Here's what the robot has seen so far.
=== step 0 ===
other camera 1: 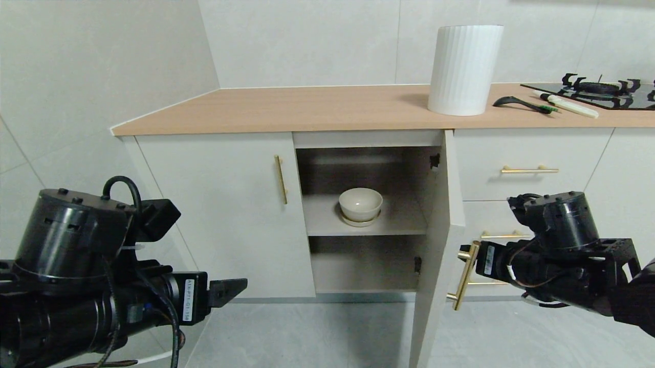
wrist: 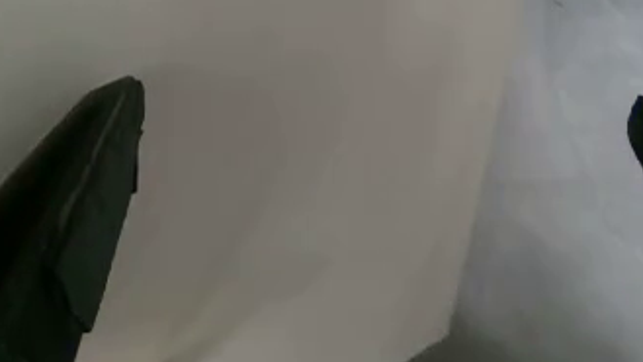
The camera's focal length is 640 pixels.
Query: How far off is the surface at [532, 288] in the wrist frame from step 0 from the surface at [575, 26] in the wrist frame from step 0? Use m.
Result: ~0.296 metres
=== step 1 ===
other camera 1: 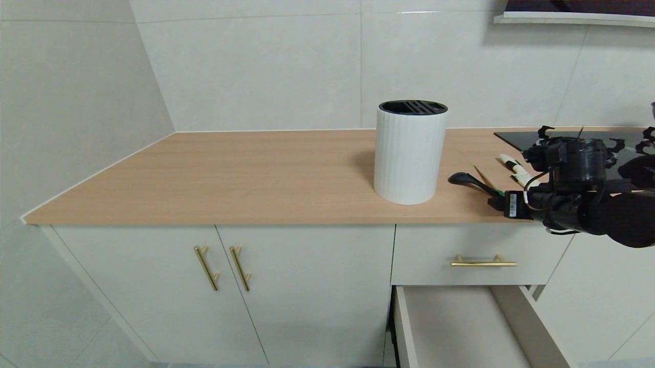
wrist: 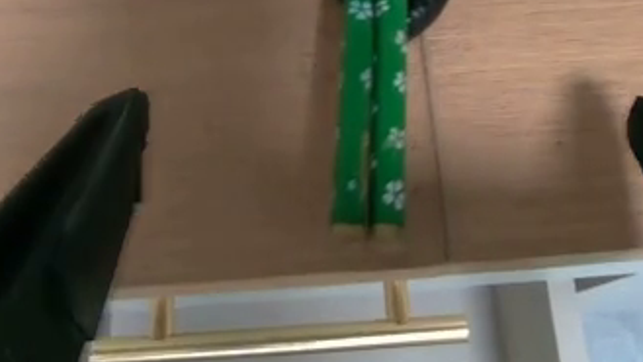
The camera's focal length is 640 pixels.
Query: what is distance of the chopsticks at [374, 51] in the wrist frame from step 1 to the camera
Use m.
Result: ~0.154 metres
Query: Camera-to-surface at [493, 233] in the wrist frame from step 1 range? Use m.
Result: ~0.155 metres
